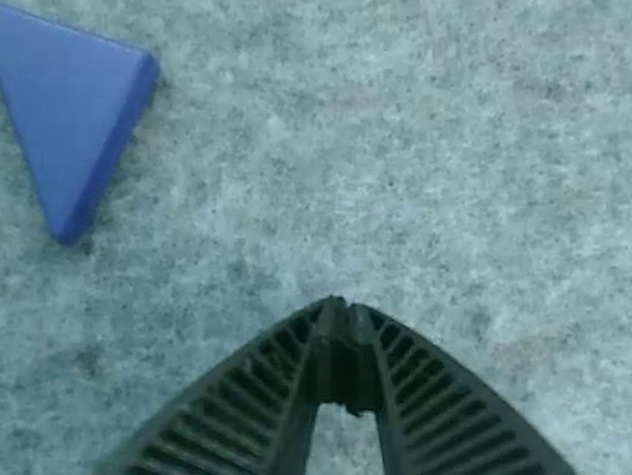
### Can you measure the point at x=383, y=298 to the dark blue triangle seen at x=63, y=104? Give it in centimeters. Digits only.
8

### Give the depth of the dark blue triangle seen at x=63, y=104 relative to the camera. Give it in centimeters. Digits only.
15

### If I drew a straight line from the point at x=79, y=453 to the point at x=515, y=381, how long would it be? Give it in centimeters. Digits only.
9

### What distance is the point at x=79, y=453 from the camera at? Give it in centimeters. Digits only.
15

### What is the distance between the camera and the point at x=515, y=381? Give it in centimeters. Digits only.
14

